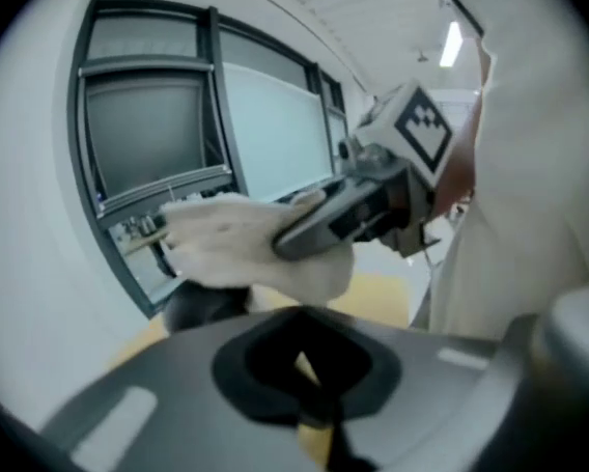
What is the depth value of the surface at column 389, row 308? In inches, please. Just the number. 13.7
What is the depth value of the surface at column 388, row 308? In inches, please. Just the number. 13.7
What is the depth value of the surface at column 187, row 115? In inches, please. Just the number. 31.6
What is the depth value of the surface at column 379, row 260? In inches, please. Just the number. 56.1
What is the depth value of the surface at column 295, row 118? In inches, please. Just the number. 57.5
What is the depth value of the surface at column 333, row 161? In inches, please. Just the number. 81.9
